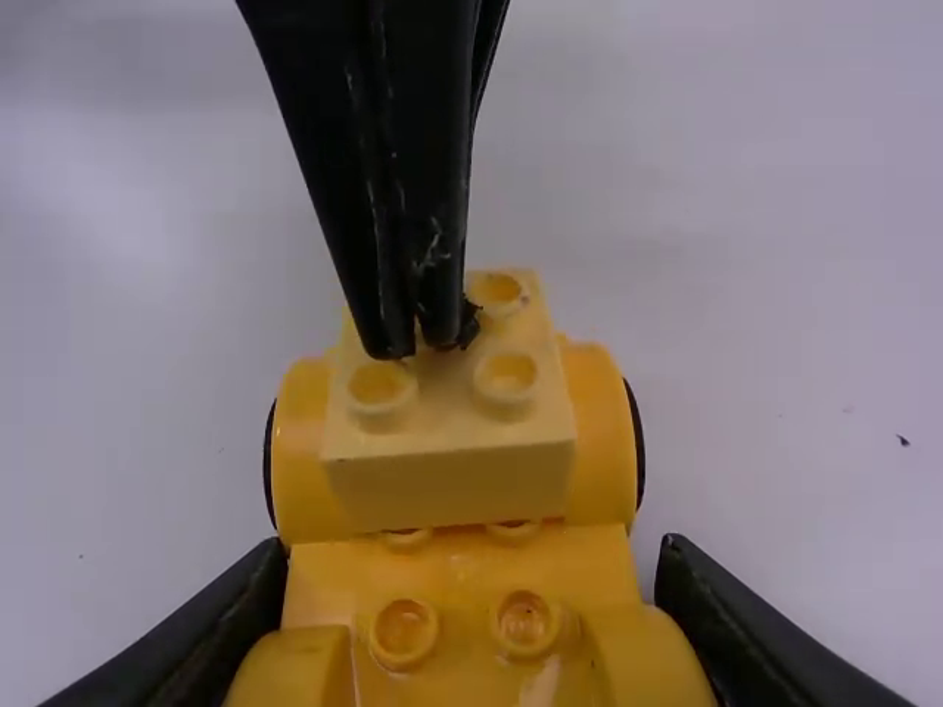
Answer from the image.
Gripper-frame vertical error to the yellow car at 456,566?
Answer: Estimate: 8 millimeters up.
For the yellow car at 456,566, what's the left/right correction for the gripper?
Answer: About 3 millimeters to the left.
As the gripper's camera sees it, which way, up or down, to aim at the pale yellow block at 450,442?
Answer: The answer is up.
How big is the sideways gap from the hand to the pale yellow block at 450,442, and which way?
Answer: Looks like 4 millimeters to the left.
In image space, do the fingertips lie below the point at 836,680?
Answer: No.
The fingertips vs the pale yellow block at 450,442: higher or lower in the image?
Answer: The fingertips are lower in the image.
